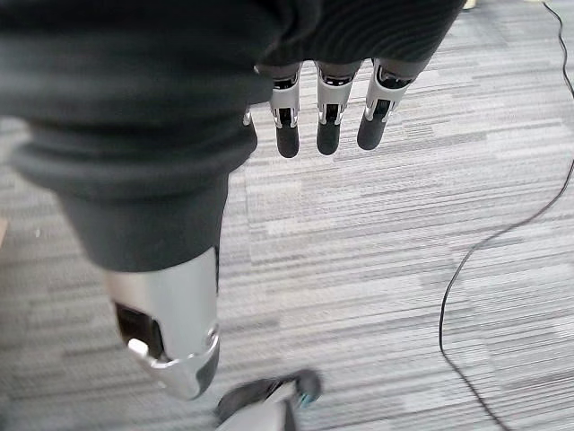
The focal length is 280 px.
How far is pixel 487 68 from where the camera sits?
812 millimetres

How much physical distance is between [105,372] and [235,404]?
25.2 centimetres

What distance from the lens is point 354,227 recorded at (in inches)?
25.02

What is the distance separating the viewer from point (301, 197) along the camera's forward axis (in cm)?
67.0

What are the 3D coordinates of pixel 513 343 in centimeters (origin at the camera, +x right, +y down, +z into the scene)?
(45.2, 21.5, 53.3)

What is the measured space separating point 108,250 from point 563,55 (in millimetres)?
1299

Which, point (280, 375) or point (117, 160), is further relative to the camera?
point (280, 375)

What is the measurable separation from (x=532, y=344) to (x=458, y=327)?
0.134 metres

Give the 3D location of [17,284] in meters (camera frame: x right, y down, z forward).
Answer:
(-0.537, 0.115, 0.593)

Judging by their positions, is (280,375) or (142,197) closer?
(142,197)

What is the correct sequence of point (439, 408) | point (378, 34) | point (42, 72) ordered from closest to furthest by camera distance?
1. point (42, 72)
2. point (378, 34)
3. point (439, 408)

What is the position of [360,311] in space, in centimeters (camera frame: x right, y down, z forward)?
(17.4, 16.3, 56.5)

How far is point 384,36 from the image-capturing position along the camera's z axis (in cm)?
7.5

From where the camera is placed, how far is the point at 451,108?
762 millimetres

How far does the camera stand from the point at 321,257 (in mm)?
609

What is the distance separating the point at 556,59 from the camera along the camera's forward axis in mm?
819

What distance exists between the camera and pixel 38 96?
0.153 feet

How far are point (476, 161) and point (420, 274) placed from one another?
0.339 metres

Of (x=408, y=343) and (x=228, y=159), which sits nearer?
(x=228, y=159)

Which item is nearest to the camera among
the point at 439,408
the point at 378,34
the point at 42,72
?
the point at 42,72

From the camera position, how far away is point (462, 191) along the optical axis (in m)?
0.665

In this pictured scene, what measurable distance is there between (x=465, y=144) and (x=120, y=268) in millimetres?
860

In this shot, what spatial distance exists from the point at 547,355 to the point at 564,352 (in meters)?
0.035
